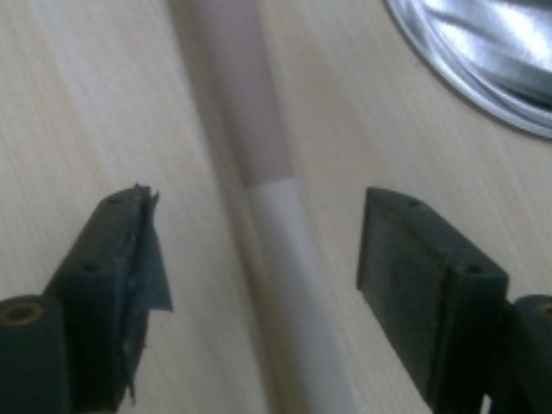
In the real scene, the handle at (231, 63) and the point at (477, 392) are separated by 11.3 centimetres, point to point.
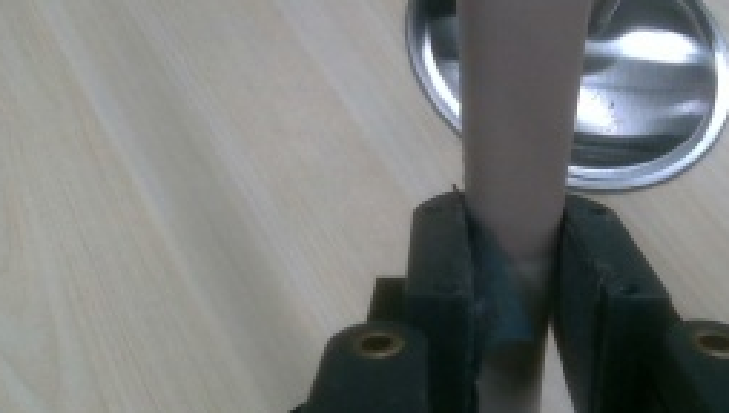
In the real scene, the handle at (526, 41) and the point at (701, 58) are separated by 23.2 centimetres, point to point.
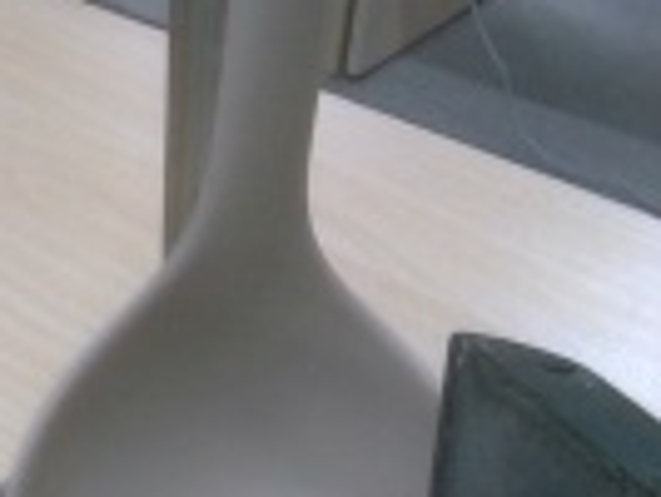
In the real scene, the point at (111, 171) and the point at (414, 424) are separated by 33.8 centimetres, point to point.
